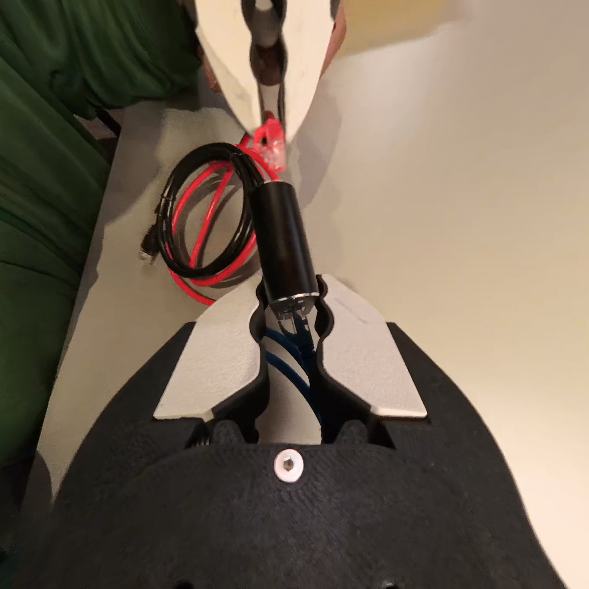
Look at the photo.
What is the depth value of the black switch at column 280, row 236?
0.100 m
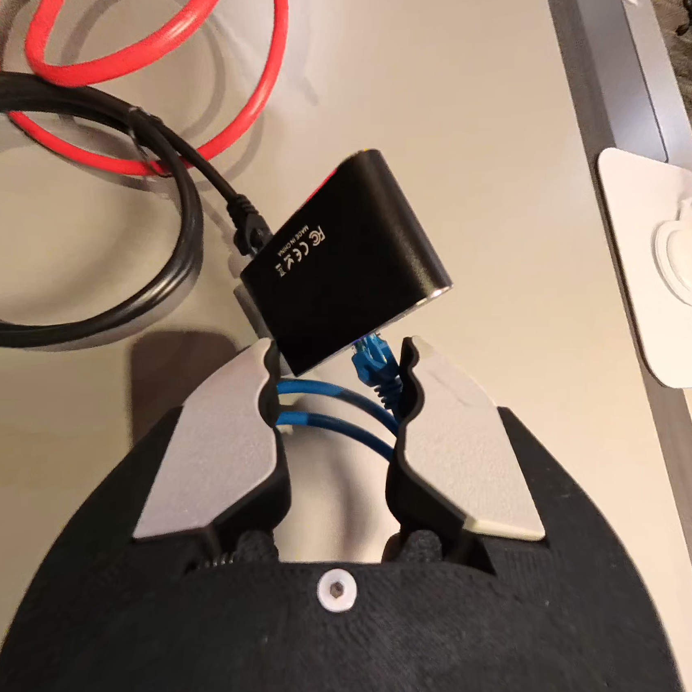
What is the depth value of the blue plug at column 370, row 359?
0.126 m
